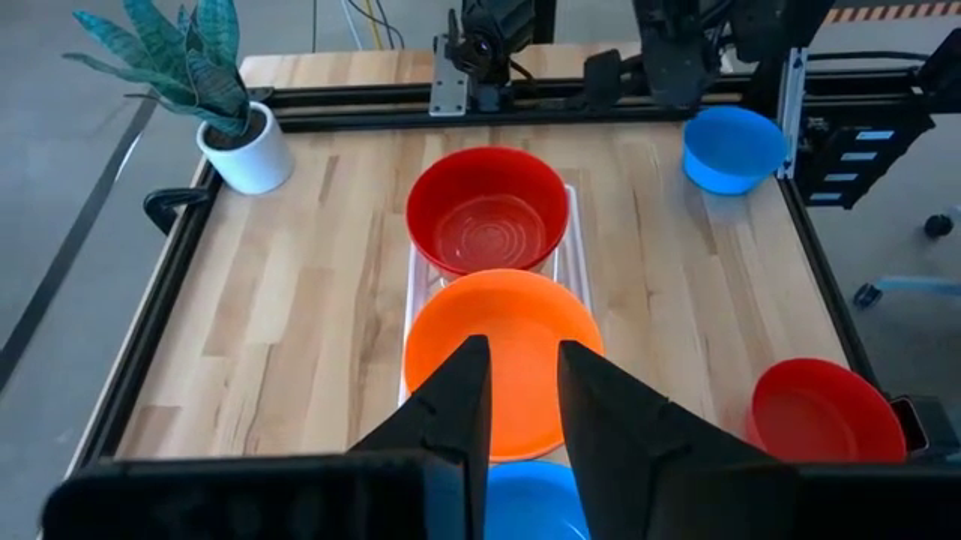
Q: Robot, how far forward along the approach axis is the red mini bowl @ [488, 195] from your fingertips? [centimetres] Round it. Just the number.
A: 31
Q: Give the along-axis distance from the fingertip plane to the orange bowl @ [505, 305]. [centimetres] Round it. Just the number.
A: 21
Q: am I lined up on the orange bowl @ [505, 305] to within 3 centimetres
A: no
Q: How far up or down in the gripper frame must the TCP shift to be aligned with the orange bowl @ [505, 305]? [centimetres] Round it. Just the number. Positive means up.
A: -8
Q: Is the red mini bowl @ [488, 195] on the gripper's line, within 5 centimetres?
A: yes
